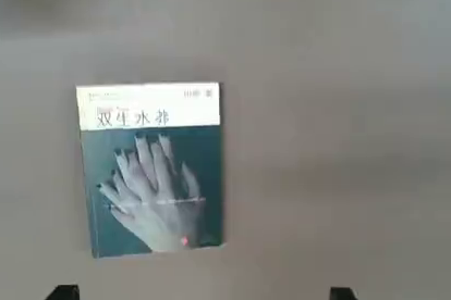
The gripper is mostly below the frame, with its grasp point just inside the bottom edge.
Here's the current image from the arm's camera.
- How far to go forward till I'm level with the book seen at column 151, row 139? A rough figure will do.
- Looks like 0.35 m.
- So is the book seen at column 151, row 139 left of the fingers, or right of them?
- I'd say left.
